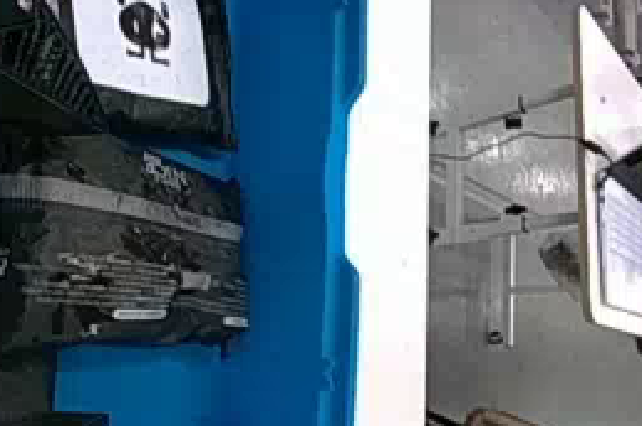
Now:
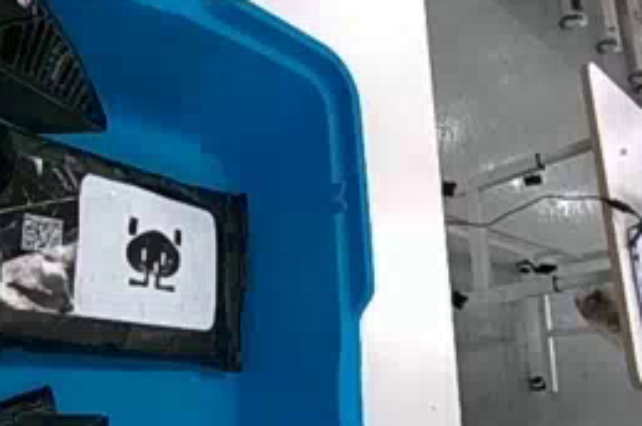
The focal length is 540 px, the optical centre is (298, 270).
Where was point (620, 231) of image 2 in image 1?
[591, 172]
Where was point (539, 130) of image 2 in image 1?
[523, 93]
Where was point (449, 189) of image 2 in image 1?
[434, 129]
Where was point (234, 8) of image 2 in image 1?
out of view
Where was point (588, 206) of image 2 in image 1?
[562, 176]
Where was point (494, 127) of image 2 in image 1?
[480, 84]
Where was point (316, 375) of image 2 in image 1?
[306, 162]
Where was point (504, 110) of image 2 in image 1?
[492, 68]
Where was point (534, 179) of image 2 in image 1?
[514, 122]
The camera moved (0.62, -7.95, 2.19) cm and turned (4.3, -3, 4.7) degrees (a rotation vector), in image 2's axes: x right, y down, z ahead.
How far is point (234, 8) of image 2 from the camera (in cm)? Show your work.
In image 1: out of view, so can't triangulate
Depth by eye ≈ 22.0 cm
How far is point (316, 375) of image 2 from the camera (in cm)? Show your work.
In image 1: (306, 162)
Lens distortion: small
With the camera's turn undone = (306, 162) rotated by (-4.3, 3, -4.7) degrees = (327, 202)
Parallax in y = 202 - 375 = -173 px
Pixels from centre = 202 - 270 = -68 px
Depth = (focal length · move down - pixels from centre · move ahead) / parallax = (540 · (-7.95) - (-68) · 2.19) / (-173) = (-4293 - (-148.92)) / (-173) = -4144.08 / (-173) = 24.0 cm
